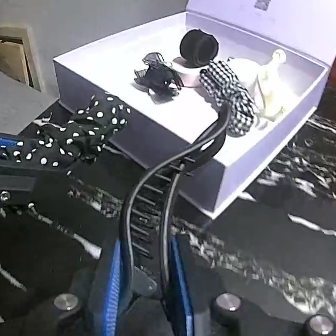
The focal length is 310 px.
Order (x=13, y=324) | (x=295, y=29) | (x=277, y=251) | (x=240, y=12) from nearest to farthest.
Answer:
(x=13, y=324), (x=277, y=251), (x=295, y=29), (x=240, y=12)

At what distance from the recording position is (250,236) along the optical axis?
229 mm

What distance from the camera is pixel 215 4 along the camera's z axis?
378mm

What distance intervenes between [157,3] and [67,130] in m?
0.54

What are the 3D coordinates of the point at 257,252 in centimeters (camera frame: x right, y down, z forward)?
(6.7, 6.3, 21.9)

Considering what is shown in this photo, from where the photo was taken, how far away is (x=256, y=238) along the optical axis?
0.23m

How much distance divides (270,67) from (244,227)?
7.25 inches

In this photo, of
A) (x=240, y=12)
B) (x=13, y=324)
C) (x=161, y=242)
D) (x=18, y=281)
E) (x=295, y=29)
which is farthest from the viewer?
(x=240, y=12)

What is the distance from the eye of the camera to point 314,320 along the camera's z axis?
2.67 inches

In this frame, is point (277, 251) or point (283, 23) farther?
point (283, 23)

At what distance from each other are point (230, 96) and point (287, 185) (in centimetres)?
10.6

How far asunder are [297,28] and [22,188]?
34.9 centimetres

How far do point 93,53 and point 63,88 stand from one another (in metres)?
0.06

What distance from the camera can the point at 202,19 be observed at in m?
0.40

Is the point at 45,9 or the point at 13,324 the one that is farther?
the point at 45,9

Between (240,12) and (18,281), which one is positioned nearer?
(18,281)

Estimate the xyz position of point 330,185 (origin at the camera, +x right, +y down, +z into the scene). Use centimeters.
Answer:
(15.6, 1.8, 26.7)

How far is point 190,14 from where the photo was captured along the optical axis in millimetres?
405

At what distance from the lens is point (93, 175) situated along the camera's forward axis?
26.6cm

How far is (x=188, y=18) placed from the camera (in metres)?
0.41

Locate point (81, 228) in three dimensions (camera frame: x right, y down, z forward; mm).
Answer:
(-66, 47, 228)

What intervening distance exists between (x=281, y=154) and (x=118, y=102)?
0.625 feet

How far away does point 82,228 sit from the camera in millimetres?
228
